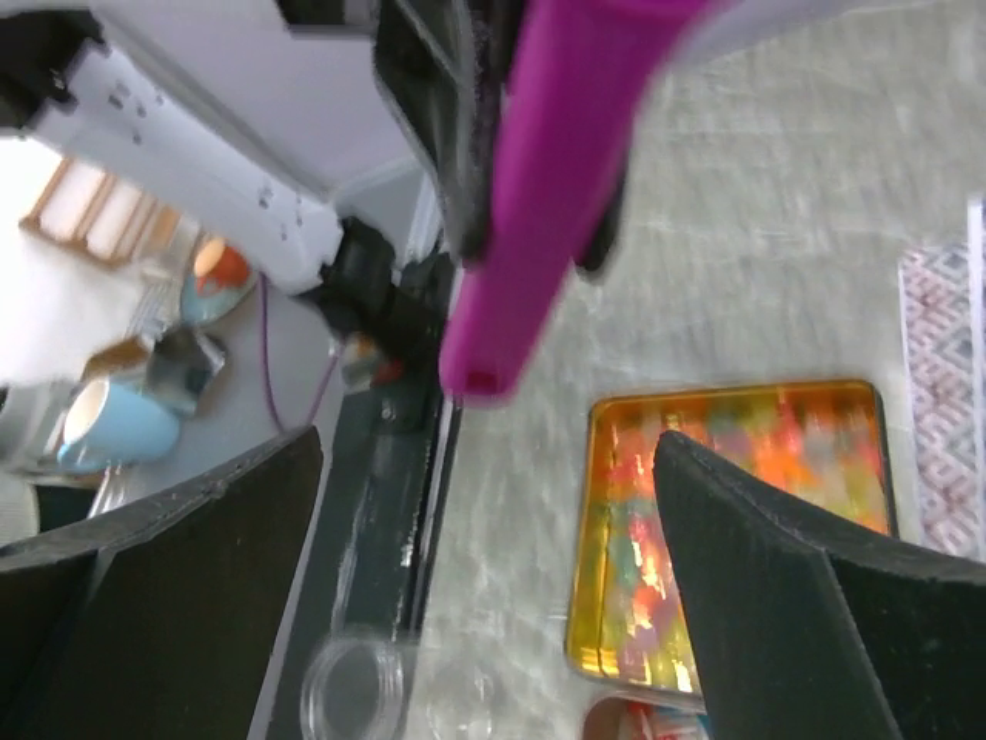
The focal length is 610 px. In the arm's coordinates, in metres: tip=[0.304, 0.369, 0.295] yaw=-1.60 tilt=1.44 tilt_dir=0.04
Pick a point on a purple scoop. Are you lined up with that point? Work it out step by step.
Purple scoop: at (590, 54)
Going straight down, the gripper lands at: (738, 614)
Error right in the picture ≈ 0.058 m, after correcting for the viewing angle (in raw pixels, the point is left of the landing spot)
Error up in the picture ≈ 0.031 m
Picture right, in the arm's axes = (cos(yaw), sin(yaw)) = (cos(-1.60), sin(-1.60)) = (-0.029, -1.000)
Picture up, in the arm's axes = (-sin(yaw), cos(yaw)) = (1.000, -0.029)
Move = error right · picture right + error up · picture up = 0.058 · (-0.029, -1.000) + 0.031 · (1.000, -0.029) = (0.029, -0.059) m
Target = tip + move = (0.304, 0.369) + (0.029, -0.059) = (0.333, 0.310) m
Distance to move = √(0.029² + (-0.059)²) = 0.066 m
Lined up (within 0.02 m)? 0.066 ≥ 0.02, so no
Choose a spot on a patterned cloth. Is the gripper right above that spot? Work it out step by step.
Patterned cloth: at (940, 301)
Going straight down, the gripper lands at: (738, 614)
Error right in the picture ≈ 0.155 m
Error up in the picture ≈ 0.168 m
Picture right, in the arm's axes = (cos(yaw), sin(yaw)) = (cos(-1.60), sin(-1.60)) = (-0.029, -1.000)
Picture up, in the arm's axes = (-sin(yaw), cos(yaw)) = (1.000, -0.029)
Move = error right · picture right + error up · picture up = 0.155 · (-0.029, -1.000) + 0.168 · (1.000, -0.029) = (0.164, -0.160) m
Target = tip + move = (0.304, 0.369) + (0.164, -0.160) = (0.468, 0.209) m
Distance to move = √(0.164² + (-0.160)²) = 0.229 m
Lined up (within 0.02 m)? 0.229 ≥ 0.02, so no
